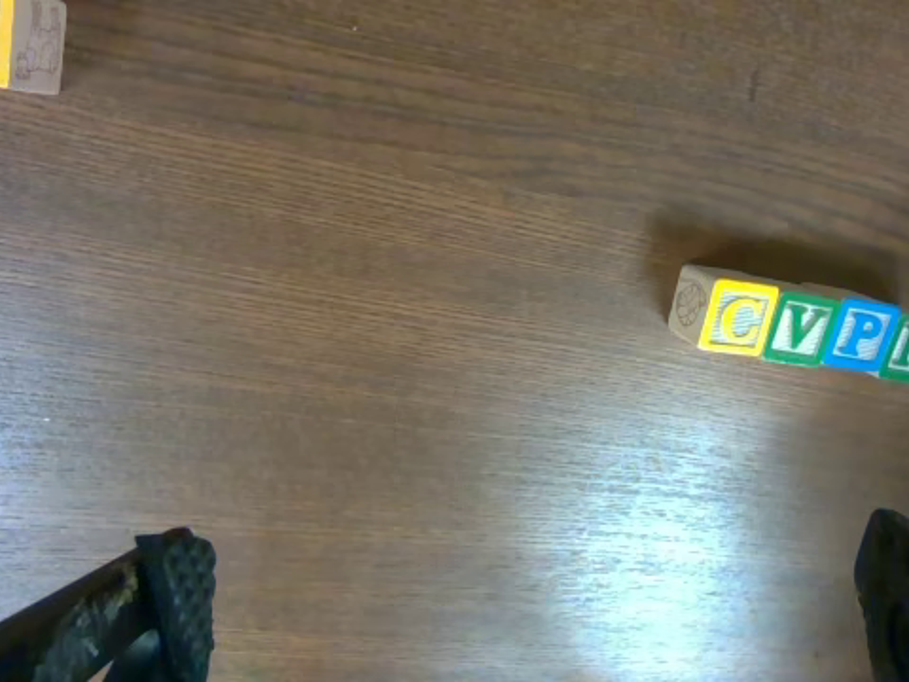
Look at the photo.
How much farther forward along the gripper's axis is the blue-topped block at (866, 321) than the fingertips (inches)?
Answer: Approximately 6.6 inches.
Do we move right or left to line up with the blue-topped block at (866, 321)?
Answer: Right.
